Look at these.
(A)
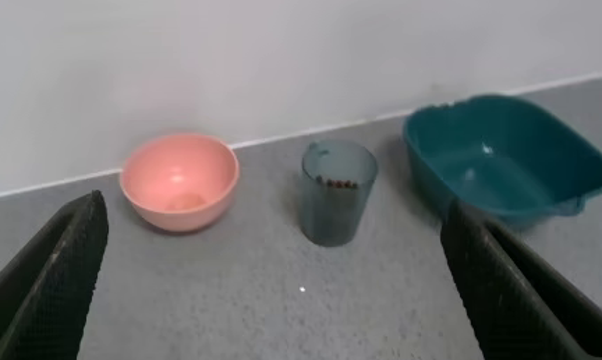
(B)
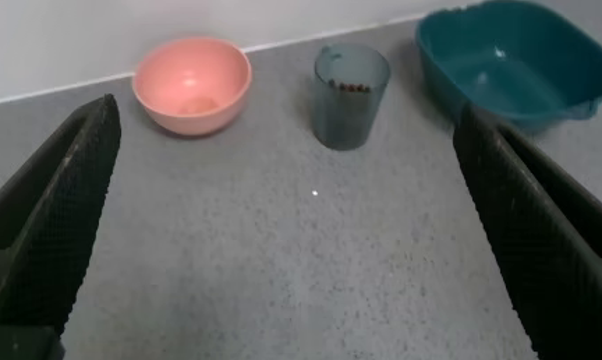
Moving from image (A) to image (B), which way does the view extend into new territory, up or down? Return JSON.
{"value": "down"}
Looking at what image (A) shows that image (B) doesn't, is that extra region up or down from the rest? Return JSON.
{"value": "up"}
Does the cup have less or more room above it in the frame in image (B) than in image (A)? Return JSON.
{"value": "less"}
